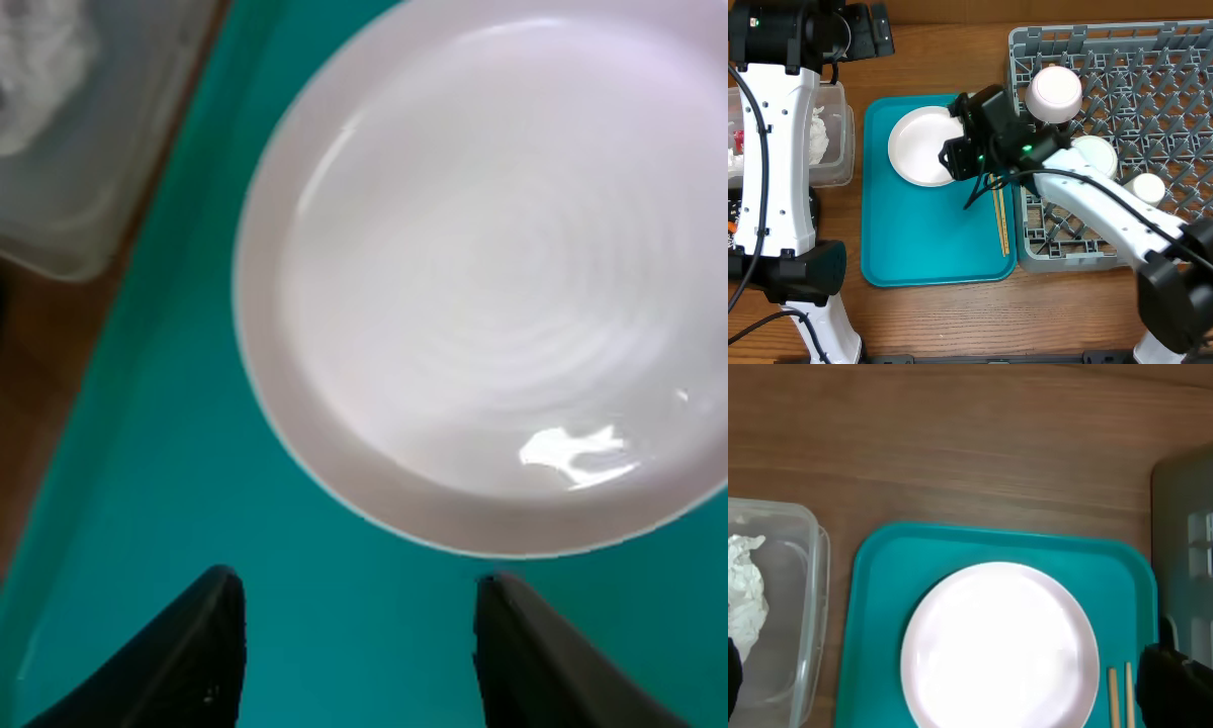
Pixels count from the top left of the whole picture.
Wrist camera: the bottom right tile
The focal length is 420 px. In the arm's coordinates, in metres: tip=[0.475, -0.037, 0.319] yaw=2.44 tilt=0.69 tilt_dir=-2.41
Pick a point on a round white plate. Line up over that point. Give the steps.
Round white plate: pixel (999, 652)
Where the gripper would land: (901, 618)
Gap right in the picture: about 0.095 m
Gap up in the picture: about -0.032 m
Picture right, in the arm's axes = (cos(yaw), sin(yaw)) = (cos(2.44), sin(2.44)) = (-0.764, 0.645)
Picture up, in the arm's axes = (-sin(yaw), cos(yaw)) = (-0.645, -0.764)
Move = gap right * picture right + gap up * picture up = 0.095 * (-0.764, 0.645) + (-0.032) * (-0.645, -0.764) = (-0.052, 0.086) m
Goal = tip + move = (0.475, -0.037) + (-0.052, 0.086) = (0.423, 0.049) m
Length of the move = sqrt((-0.052)^2 + 0.086^2) = 0.100 m
Already lined up (within 0.02 m)? 0.100 >= 0.02, so no
